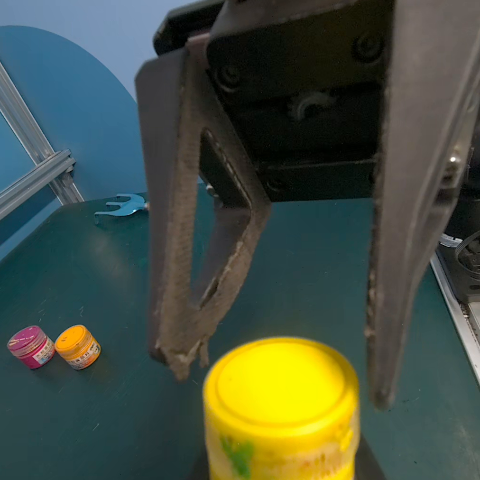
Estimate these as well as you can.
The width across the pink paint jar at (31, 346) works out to 43 millimetres.
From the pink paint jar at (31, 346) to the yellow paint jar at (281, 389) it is 392 millimetres.
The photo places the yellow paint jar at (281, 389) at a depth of 68 millimetres.
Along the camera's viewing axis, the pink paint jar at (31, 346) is 344 millimetres out.
